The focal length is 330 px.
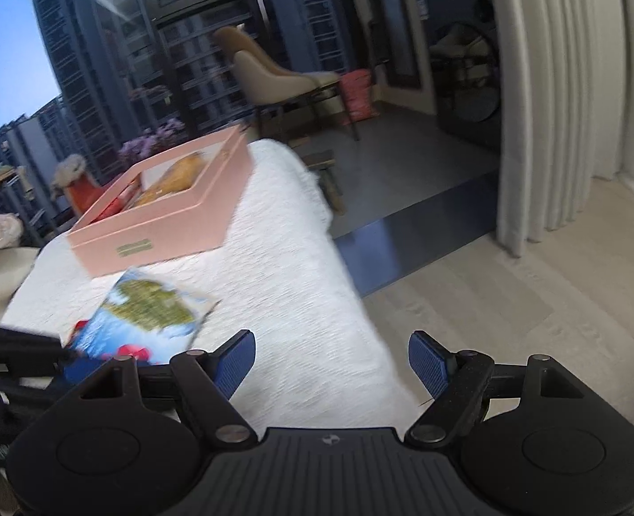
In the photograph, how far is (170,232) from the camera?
303 mm

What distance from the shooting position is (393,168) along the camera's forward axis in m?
1.465

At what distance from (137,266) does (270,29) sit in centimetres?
216.0

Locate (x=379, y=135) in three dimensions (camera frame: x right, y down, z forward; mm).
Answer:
(358, -715, 1834)

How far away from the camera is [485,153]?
136.8 cm

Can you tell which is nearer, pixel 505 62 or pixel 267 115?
pixel 505 62

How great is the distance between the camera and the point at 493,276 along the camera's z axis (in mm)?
827

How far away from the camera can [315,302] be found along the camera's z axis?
0.227 m

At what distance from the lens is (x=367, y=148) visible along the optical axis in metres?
1.720

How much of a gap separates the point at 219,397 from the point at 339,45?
8.505 feet

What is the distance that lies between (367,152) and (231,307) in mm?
1586

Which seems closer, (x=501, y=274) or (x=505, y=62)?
(x=505, y=62)

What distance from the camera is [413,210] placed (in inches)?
46.00

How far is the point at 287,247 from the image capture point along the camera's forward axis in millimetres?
286

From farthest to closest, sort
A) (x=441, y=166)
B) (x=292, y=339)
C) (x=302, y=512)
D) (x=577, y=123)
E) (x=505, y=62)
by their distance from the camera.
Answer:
(x=441, y=166) → (x=577, y=123) → (x=505, y=62) → (x=292, y=339) → (x=302, y=512)

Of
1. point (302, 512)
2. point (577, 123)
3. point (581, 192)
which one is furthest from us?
point (581, 192)

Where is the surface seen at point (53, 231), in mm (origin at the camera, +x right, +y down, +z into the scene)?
(-1984, -199, 1915)

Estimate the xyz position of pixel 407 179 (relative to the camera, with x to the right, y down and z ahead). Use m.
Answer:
(0.381, -0.335, 1.355)

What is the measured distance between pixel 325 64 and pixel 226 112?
805 mm

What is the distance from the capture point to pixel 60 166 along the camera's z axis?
1449 millimetres

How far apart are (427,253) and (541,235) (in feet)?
1.203

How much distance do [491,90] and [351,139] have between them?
90.4 centimetres

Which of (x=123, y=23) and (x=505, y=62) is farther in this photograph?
(x=123, y=23)
